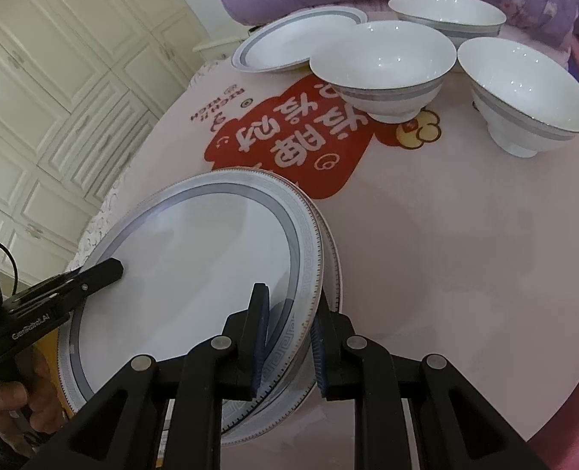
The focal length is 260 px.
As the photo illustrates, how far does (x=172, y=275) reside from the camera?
17.6 centimetres

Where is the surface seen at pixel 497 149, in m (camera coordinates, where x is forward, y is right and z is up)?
(0.149, 0.161, 0.064)

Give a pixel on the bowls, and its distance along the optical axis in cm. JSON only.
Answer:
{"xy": [381, 67], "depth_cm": 18.7}

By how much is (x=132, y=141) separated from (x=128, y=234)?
1742 millimetres

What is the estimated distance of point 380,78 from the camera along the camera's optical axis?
0.189m

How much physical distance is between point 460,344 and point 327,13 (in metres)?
0.441

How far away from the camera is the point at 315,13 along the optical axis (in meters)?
0.309

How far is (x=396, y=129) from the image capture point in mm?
192

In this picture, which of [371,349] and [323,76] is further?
[323,76]

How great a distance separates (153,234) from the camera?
190mm

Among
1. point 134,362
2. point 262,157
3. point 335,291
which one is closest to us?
point 134,362

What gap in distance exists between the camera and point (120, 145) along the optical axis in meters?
1.443

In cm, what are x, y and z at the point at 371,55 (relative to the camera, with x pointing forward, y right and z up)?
(18.5, 7.3, 15.8)

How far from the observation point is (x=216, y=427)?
0.049 metres

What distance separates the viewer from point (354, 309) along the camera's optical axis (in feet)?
0.496

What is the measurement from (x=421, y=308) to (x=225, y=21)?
81.39 inches

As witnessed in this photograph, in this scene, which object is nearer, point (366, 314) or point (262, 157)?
point (366, 314)

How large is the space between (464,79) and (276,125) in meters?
0.203
